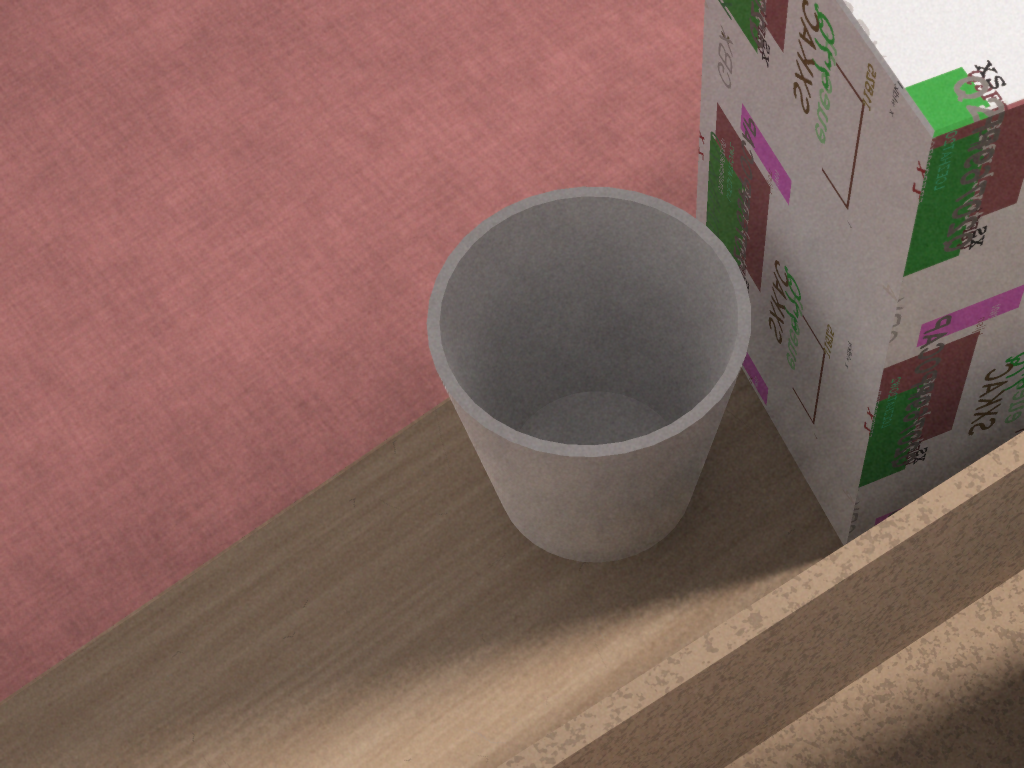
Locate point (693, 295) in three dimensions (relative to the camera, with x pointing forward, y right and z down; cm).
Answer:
(44.7, 4.5, -2.2)

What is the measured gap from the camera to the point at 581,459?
404 mm

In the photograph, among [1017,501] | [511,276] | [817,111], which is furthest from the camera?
[511,276]

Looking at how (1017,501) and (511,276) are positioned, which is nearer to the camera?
(1017,501)

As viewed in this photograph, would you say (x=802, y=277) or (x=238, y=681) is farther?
(x=238, y=681)

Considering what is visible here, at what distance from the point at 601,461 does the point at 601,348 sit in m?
0.081

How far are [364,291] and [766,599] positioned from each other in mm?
1275

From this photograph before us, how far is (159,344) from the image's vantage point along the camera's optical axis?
5.319 feet

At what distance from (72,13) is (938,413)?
156.3 cm

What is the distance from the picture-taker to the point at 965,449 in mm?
448

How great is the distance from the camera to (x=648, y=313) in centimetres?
46.5

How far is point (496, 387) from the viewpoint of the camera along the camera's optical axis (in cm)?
47.0

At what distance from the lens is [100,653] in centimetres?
46.8

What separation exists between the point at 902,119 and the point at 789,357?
0.125m

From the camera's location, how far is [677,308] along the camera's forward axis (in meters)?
0.456

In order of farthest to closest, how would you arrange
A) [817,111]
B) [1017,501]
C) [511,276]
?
[511,276] → [1017,501] → [817,111]

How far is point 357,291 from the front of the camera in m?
1.638

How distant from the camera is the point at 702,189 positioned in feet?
1.557

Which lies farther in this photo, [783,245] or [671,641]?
[671,641]

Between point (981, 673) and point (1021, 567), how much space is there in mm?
30

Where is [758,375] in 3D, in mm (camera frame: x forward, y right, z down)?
(488, 66, -2)

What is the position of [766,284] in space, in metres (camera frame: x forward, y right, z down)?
(0.452, 0.063, -0.025)
